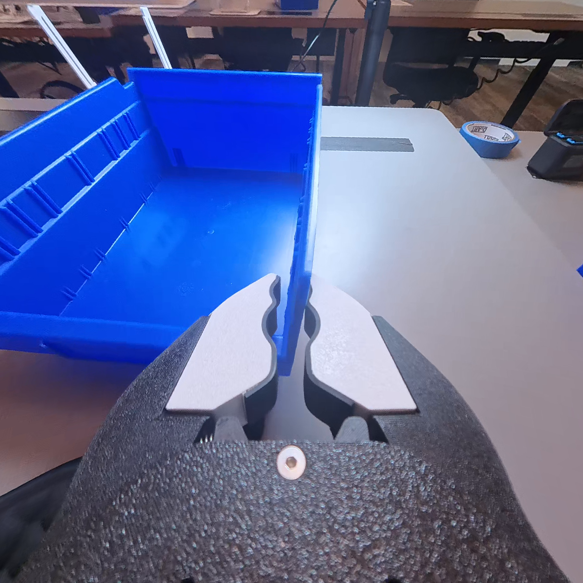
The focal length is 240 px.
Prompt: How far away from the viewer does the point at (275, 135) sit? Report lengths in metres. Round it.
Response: About 0.30 metres

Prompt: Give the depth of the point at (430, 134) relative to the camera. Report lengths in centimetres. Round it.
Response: About 41 centimetres

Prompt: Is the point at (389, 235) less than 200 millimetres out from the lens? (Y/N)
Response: N

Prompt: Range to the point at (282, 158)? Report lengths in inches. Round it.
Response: About 12 inches

